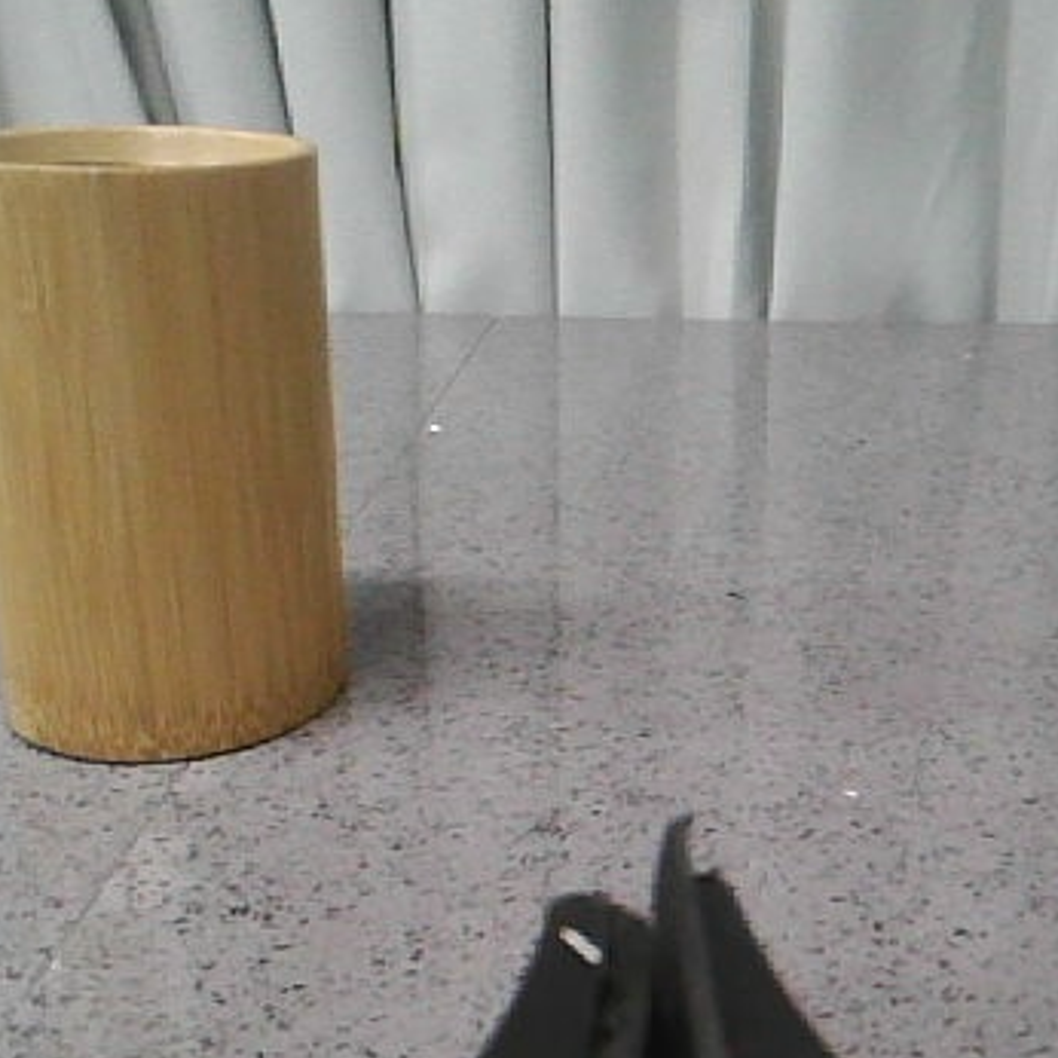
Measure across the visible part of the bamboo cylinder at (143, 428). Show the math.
Physical size ~ 15.0 cm
Endpoints: (118, 125), (171, 759)
Size in the image = sqrt((171 - 118)**2 + (759 - 125)**2) = 636 px
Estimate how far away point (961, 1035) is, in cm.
25.5
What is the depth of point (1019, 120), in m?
0.718
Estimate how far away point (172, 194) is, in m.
0.296
